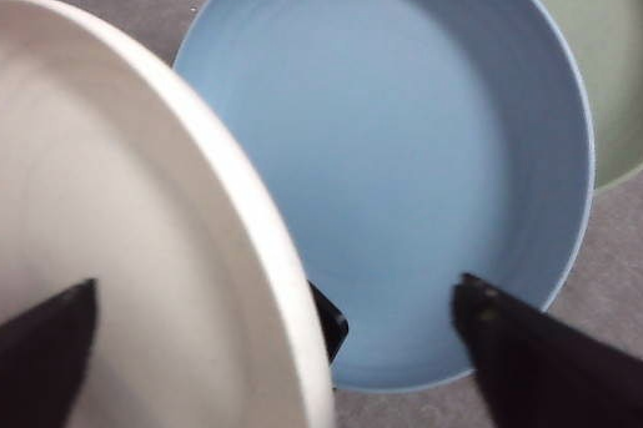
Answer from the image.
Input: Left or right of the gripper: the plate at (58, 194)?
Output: left
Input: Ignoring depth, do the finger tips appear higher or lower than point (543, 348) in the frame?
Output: higher
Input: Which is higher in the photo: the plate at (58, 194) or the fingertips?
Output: the plate at (58, 194)
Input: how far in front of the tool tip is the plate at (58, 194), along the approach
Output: about 6.3 centimeters
